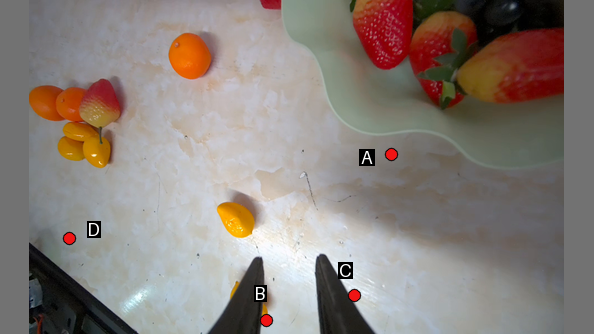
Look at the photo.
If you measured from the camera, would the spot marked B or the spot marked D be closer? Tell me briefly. Closer: the spot marked B
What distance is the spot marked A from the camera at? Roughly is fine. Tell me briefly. Looks like 16 centimetres.
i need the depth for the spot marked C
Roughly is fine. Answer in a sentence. I'd say 16 centimetres.
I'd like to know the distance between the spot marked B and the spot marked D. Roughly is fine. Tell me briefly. Roughly 31 centimetres in a straight line.
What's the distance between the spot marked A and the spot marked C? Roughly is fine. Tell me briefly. Straight line: 12 centimetres.
